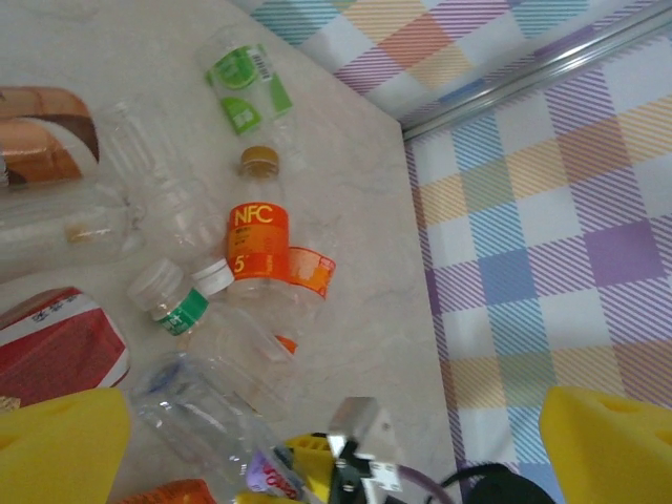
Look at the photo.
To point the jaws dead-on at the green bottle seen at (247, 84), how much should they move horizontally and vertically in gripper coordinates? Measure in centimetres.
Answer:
The sideways and vertical offset from the gripper's axis to the green bottle seen at (247, 84) is 8.4 cm to the left and 4.3 cm up.
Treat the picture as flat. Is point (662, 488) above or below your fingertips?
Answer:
Point (662, 488) appears below the fingertips in the picture.
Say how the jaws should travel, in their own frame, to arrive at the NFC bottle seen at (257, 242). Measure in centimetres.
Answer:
The fingertips will meet the NFC bottle seen at (257, 242) after a gripper-frame move of 6.5 cm to the left, 8.2 cm down and 27.1 cm forward.
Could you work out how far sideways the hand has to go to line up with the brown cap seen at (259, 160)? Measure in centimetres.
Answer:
My estimate is 7.1 cm to the left.
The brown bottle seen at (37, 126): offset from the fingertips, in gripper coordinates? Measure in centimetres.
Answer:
It's 17.3 cm to the left, 3.4 cm up and 18.2 cm forward in the gripper's frame.
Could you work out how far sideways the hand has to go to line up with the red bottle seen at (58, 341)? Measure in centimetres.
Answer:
My estimate is 14.6 cm to the left.
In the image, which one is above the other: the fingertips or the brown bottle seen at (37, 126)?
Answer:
The brown bottle seen at (37, 126) appears above the fingertips in the image.
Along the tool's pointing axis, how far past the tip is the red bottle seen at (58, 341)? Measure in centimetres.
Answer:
Roughly 10.9 cm ahead of the tips.
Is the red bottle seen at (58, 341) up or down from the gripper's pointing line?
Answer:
For pointing at the red bottle seen at (58, 341), the required vertical shift in the gripper's frame is down.
